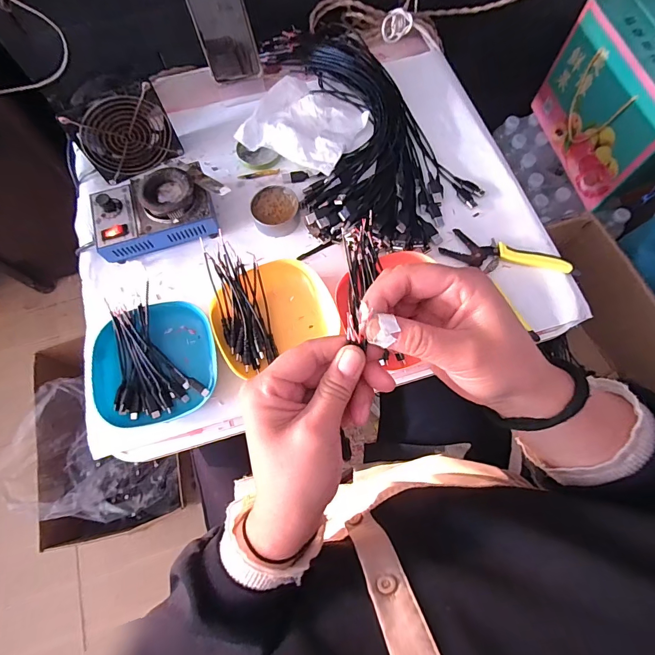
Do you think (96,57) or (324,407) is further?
(96,57)

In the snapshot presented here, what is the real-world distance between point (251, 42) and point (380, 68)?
0.200 m

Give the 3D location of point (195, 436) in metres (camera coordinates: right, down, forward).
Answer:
(-0.151, 0.125, 0.435)

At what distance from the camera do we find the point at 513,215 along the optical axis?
0.515 meters

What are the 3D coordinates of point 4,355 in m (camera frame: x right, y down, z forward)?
(-0.957, 0.084, 1.131)

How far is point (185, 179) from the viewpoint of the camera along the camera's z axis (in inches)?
19.02

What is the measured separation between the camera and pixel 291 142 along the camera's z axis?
0.540 m

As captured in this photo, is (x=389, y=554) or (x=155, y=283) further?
(x=155, y=283)

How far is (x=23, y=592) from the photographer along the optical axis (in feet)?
2.899

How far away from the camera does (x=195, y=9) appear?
1.733 ft

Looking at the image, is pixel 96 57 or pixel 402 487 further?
pixel 96 57

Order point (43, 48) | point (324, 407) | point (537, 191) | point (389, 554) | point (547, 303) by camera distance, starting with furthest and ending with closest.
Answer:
point (537, 191) → point (43, 48) → point (547, 303) → point (389, 554) → point (324, 407)

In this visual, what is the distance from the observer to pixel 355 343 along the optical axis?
228mm

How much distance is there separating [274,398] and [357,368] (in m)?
0.052

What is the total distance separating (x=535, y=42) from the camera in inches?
30.22

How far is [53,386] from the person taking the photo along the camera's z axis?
0.627 meters

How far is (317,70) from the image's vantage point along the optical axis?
602mm

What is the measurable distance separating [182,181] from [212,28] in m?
0.250

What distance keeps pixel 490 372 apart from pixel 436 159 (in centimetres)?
42.6

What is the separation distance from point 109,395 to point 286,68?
1.830 ft

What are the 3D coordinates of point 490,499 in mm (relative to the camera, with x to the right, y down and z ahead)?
(113, 120, 265)

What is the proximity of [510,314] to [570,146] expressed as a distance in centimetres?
82.4

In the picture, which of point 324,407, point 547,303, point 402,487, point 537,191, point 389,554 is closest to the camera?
point 324,407
